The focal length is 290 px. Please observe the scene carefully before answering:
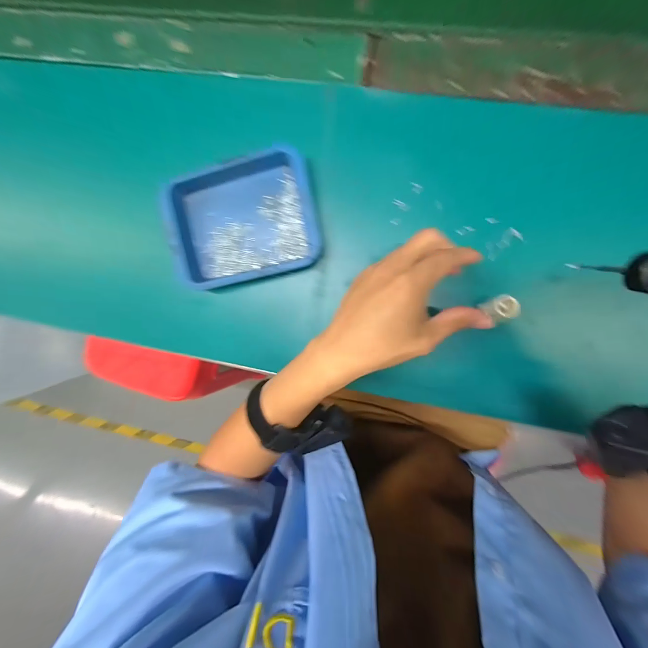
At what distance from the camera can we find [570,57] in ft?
0.868

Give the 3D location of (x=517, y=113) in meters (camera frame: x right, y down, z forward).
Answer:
(0.180, -0.195, 0.266)

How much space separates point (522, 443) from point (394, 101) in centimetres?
49.5

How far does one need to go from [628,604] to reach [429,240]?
301 mm

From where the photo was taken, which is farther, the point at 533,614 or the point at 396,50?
the point at 396,50

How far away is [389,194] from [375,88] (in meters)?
0.101

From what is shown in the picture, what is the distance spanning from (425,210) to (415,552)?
1.024 feet

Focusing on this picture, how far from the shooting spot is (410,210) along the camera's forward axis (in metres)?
0.294

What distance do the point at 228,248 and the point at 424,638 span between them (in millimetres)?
355

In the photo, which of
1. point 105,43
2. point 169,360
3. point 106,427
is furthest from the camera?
point 106,427

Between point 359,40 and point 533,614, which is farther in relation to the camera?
point 359,40

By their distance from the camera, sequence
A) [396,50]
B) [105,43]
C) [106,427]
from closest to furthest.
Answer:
1. [396,50]
2. [105,43]
3. [106,427]

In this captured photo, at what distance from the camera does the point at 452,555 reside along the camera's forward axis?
0.235 m

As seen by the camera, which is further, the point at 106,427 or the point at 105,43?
the point at 106,427

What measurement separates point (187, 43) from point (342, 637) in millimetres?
519

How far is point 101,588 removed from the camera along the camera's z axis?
186 millimetres

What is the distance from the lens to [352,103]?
287 millimetres

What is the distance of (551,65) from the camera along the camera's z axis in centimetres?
26.5

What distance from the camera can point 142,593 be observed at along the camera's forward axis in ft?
0.567

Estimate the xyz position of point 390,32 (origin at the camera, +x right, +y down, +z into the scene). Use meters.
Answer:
(0.065, -0.285, 0.281)

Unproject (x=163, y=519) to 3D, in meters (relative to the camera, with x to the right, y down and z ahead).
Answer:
(-0.123, 0.150, 0.220)

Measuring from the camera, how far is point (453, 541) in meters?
0.248

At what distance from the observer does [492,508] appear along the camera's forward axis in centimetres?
27.9
